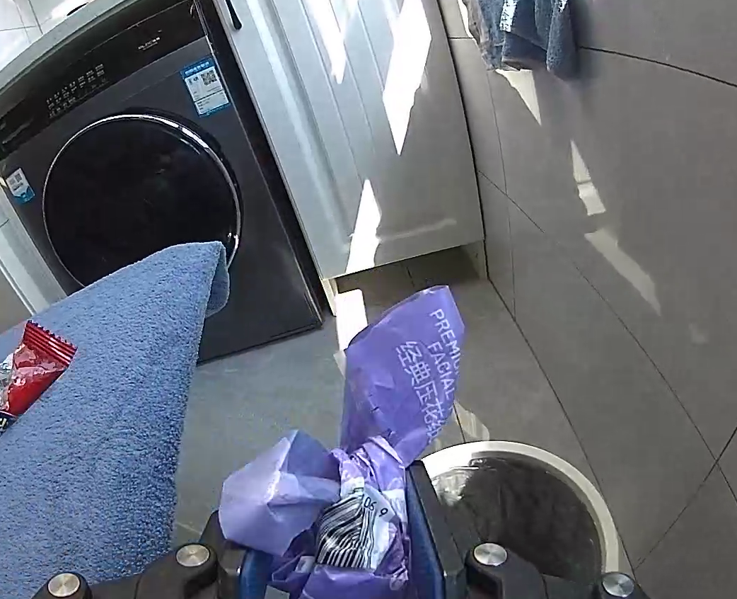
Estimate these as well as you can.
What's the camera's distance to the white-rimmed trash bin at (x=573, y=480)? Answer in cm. Around 35.5 cm.
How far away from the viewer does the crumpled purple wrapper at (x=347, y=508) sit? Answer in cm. It's about 9.0 cm away.
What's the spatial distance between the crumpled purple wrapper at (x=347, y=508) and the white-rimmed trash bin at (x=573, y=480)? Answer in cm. Looks like 35.4 cm.
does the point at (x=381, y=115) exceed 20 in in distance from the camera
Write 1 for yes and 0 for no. 1
